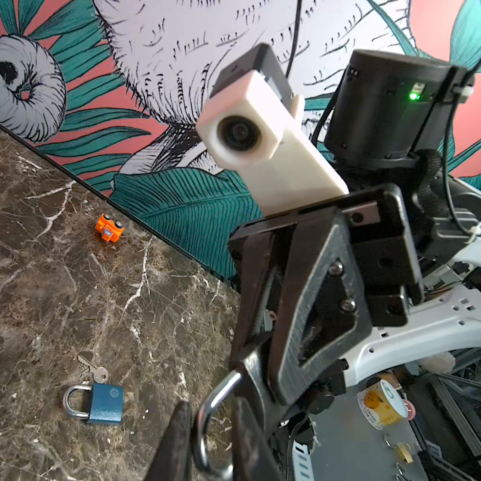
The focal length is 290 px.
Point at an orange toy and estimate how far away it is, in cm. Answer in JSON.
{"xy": [110, 226], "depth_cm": 48.6}
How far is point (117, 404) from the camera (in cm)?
31.7
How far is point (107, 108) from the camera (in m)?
0.56
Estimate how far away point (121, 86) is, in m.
0.54
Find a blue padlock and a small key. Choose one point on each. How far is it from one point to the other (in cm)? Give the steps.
Blue padlock: pixel (104, 413), depth ≈ 30.4 cm
Small key: pixel (98, 371), depth ≈ 34.1 cm
Difference across the image ≈ 3.3 cm
Depth difference = 34.1 - 30.4 = 3.7 cm
Total distance = sqrt(difference across the image^2 + depth difference^2) = sqrt(3.3^2 + 3.7^2) = 5.0 cm
